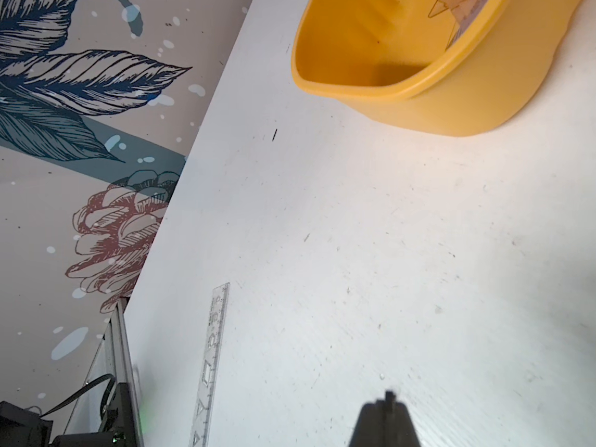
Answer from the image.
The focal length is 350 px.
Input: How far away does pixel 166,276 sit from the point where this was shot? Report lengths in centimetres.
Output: Somewhere near 53.3 cm.
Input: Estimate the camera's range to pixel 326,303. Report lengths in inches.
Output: Its depth is about 9.3 in.
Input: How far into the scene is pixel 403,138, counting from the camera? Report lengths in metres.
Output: Roughly 0.216 m.
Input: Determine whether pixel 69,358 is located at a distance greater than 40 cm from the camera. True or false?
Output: true
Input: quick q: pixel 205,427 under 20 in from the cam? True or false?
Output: true
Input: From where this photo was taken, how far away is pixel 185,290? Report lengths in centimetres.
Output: 46.2 cm, roughly.
